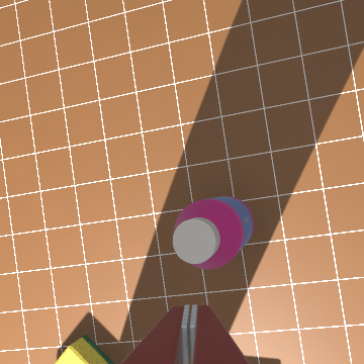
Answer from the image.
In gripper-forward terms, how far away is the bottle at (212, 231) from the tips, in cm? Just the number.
11.4

